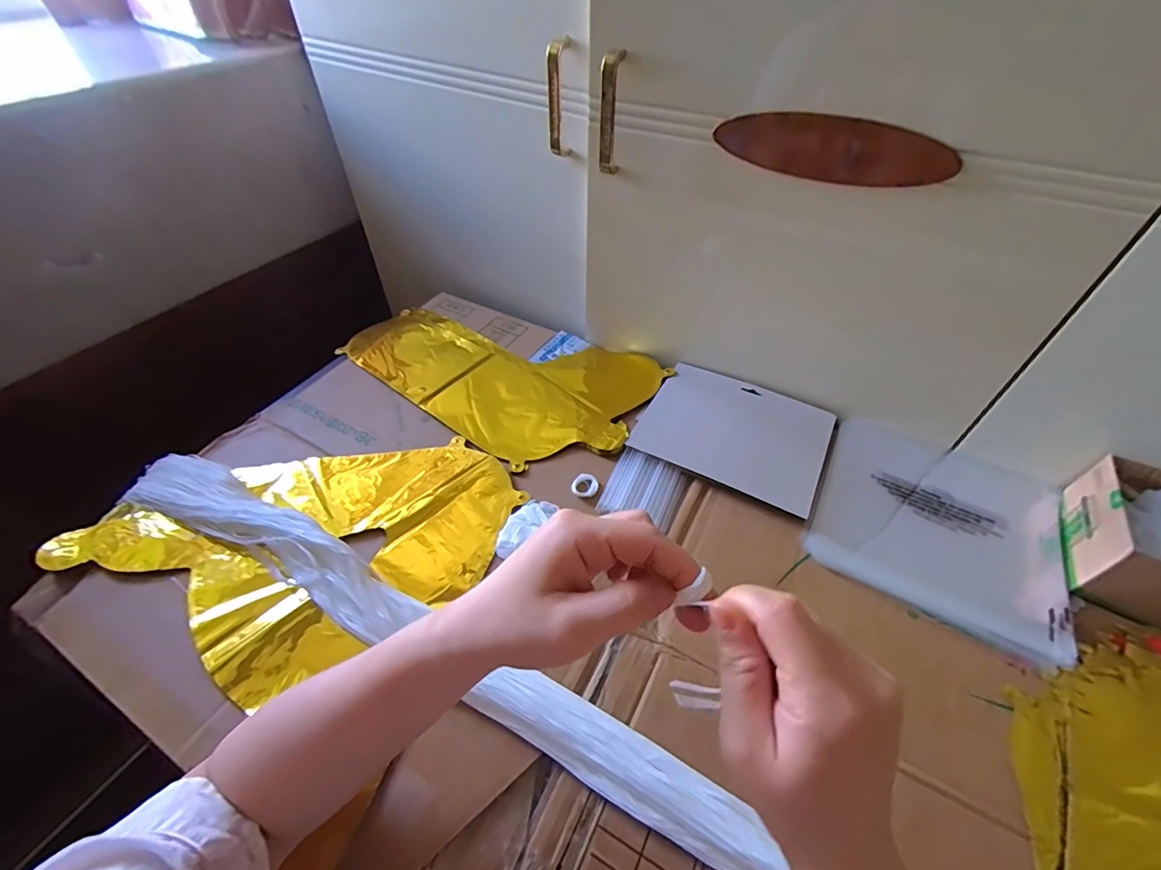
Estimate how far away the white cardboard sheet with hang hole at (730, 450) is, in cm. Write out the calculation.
Edge pixels: (650, 401), (822, 472)
Actual size ≈ 21.0 cm
Apparent size = √((822 - 650)² + (472 - 401)²) = 186 px
Focal length ≈ 490 px
Distance from the camera = focal length × actual size / apparent size = 490 × 21.0 / 186 = 55.3 cm
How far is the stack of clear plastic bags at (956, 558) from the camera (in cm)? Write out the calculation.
Edge pixels: (803, 540), (1075, 637)
Actual size ≈ 28.8 cm
Apparent size = √((1075 - 803)² + (637 - 540)²) = 289 px
Distance from the camera = focal length × actual size / apparent size = 490 × 28.8 / 289 = 48.8 cm
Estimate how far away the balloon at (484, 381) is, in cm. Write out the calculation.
Edge pixels: (337, 351), (629, 410)
Actual size ≈ 38.2 cm
Apparent size = √((629 - 337)² + (410 - 351)²) = 298 px
Distance from the camera = focal length × actual size / apparent size = 490 × 38.2 / 298 = 62.8 cm
